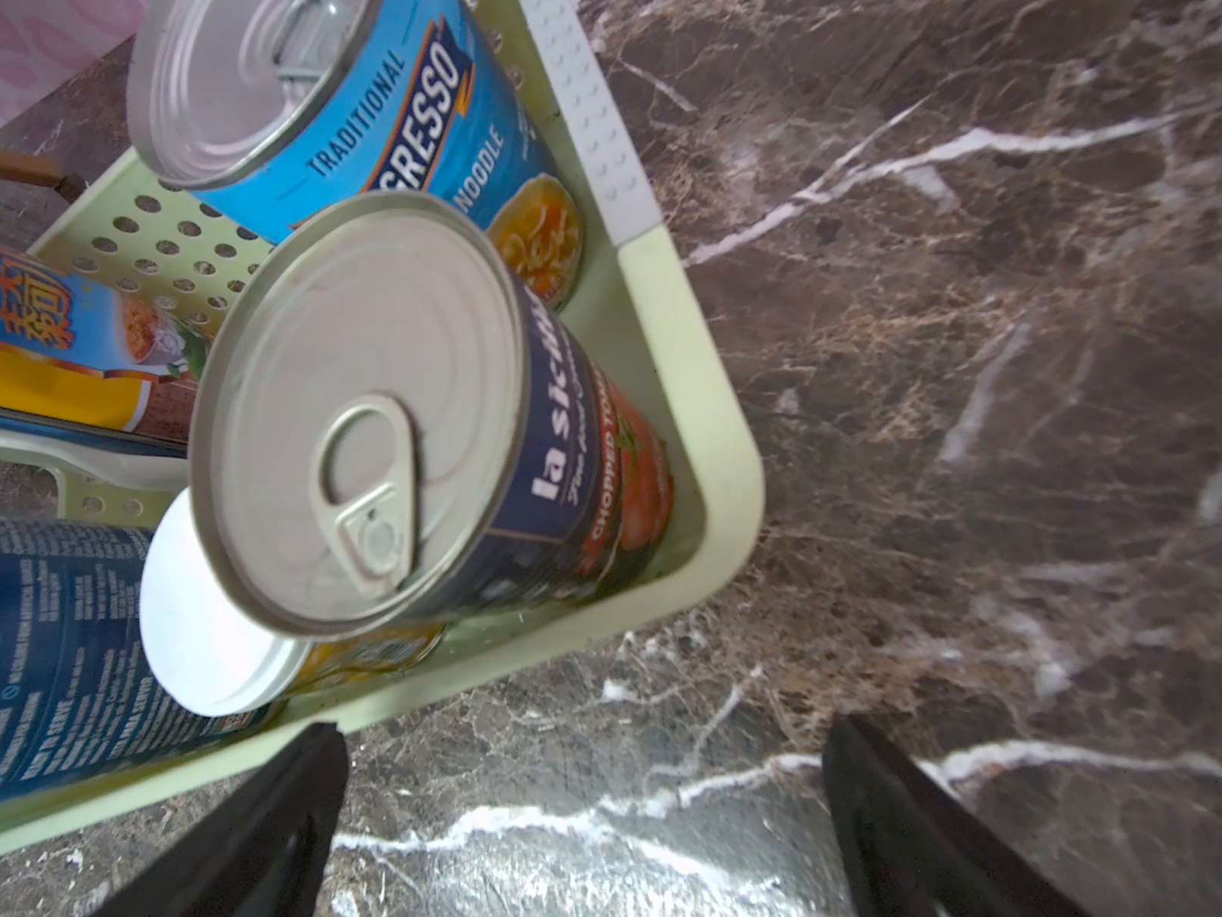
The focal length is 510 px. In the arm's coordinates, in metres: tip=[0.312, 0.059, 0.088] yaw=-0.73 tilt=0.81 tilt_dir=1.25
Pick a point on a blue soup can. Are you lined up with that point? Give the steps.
Blue soup can: at (295, 106)
Where the gripper would land, going straight down: (675, 691)
Error right in the image ≈ -0.054 m
Error up in the image ≈ 0.123 m
Image right, in the arm's axes = (cos(yaw), sin(yaw)) = (cos(-0.73), sin(-0.73)) = (0.745, -0.667)
Image up, in the arm's axes = (-sin(yaw), cos(yaw)) = (0.667, 0.745)
Move = error right * image right + error up * image up = -0.054 * (0.745, -0.667) + 0.123 * (0.667, 0.745) = (0.042, 0.128) m
Goal = tip + move = (0.312, 0.059) + (0.042, 0.128) = (0.354, 0.187) m
Distance to move = sqrt(0.042^2 + 0.128^2) = 0.135 m
Lined up (within 0.02 m)? 0.135 >= 0.02, so no
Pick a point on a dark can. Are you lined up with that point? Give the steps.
Dark can: at (11, 698)
Where the gripper would land, going straight down: (675, 691)
Error right in the image ≈ -0.158 m
Error up in the image ≈ 0.001 m
Image right, in the arm's axes = (cos(yaw), sin(yaw)) = (cos(-0.73), sin(-0.73)) = (0.745, -0.667)
Image up, in the arm's axes = (-sin(yaw), cos(yaw)) = (0.667, 0.745)
Move = error right * image right + error up * image up = -0.158 * (0.745, -0.667) + 0.001 * (0.667, 0.745) = (-0.117, 0.106) m
Goal = tip + move = (0.312, 0.059) + (-0.117, 0.106) = (0.195, 0.165) m
Distance to move = sqrt((-0.117)^2 + 0.106^2) = 0.158 m
Lined up (within 0.02 m)? 0.158 >= 0.02, so no
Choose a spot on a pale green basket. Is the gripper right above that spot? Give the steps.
Pale green basket: at (657, 341)
Where the gripper would land, going straight down: (675, 691)
Error right in the image ≈ 0.019 m (measured parallel to the ground, though from here the point appears left of the landing spot)
Error up in the image ≈ 0.069 m
Image right, in the arm's axes = (cos(yaw), sin(yaw)) = (cos(-0.73), sin(-0.73)) = (0.745, -0.667)
Image up, in the arm's axes = (-sin(yaw), cos(yaw)) = (0.667, 0.745)
Move = error right * image right + error up * image up = 0.019 * (0.745, -0.667) + 0.069 * (0.667, 0.745) = (0.060, 0.039) m
Goal = tip + move = (0.312, 0.059) + (0.060, 0.039) = (0.372, 0.098) m
Distance to move = sqrt(0.060^2 + 0.039^2) = 0.072 m
Lined up (within 0.02 m)? 0.072 >= 0.02, so no
